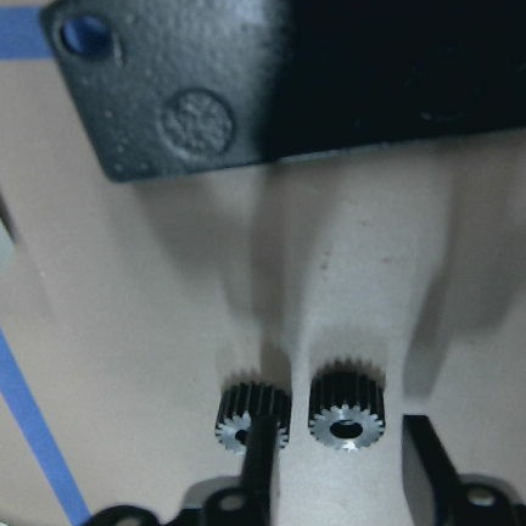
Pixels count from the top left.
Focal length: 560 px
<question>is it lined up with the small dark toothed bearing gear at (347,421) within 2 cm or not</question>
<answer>Yes.</answer>
